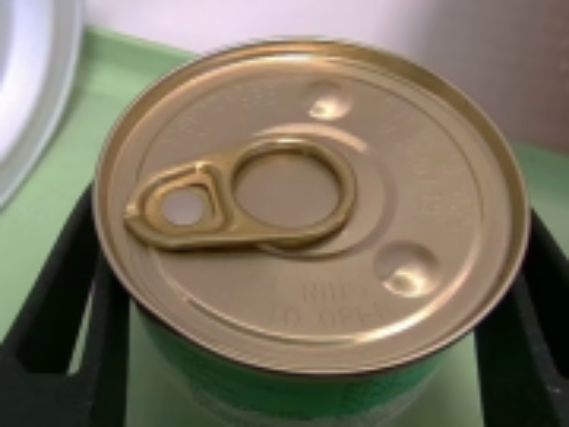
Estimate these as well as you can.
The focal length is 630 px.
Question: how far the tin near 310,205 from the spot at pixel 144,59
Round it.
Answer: Roughly 11 cm

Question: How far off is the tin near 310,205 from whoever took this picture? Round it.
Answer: Roughly 11 cm

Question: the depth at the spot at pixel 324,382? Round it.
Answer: Roughly 9 cm

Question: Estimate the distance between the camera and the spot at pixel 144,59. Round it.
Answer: Roughly 20 cm

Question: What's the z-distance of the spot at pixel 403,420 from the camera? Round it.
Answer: Roughly 14 cm

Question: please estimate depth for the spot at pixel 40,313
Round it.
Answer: Roughly 10 cm

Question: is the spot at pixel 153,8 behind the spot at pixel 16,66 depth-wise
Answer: Yes

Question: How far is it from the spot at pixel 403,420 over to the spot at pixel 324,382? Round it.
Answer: Roughly 6 cm

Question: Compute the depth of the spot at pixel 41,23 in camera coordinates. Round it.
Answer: Roughly 16 cm

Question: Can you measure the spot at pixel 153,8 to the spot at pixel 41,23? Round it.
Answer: Roughly 9 cm

